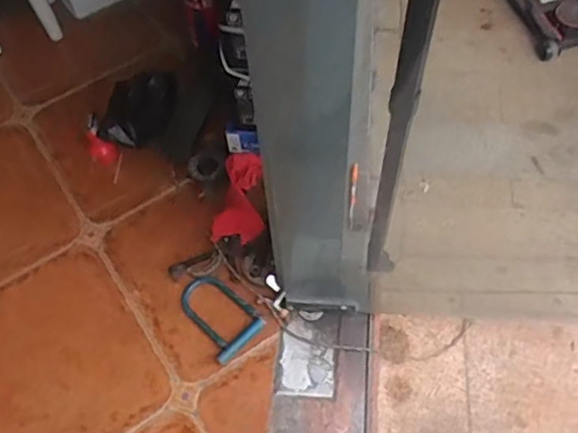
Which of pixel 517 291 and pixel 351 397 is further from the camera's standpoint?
pixel 517 291

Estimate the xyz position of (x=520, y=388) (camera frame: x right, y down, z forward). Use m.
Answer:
(0.511, 0.379, 1.313)

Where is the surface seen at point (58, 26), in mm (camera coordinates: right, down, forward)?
(-659, -542, 1700)

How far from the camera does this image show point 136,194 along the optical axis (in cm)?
151.5

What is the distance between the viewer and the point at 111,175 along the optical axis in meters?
1.525

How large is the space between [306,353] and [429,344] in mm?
300

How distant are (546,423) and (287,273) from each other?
63.9 cm

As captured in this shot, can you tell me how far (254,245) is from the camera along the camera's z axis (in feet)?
4.527

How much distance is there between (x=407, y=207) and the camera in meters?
1.543

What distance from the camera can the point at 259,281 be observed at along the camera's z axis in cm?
134.9

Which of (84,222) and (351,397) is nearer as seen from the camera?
(351,397)

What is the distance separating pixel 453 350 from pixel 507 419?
17.9cm

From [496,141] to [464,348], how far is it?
596 mm

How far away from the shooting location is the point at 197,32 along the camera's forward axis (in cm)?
148.6

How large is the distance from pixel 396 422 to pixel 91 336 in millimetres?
684

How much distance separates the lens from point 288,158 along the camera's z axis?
1.310 m

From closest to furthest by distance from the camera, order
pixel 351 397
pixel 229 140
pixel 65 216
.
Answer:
1. pixel 351 397
2. pixel 229 140
3. pixel 65 216

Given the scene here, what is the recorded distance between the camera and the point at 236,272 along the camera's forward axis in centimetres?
135.9

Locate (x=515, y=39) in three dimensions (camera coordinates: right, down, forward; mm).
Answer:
(651, -508, 1714)

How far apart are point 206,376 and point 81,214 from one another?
1.726ft

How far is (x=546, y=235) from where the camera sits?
1.504m

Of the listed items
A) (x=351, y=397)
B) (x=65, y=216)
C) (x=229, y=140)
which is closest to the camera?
(x=351, y=397)

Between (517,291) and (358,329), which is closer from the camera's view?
(358,329)
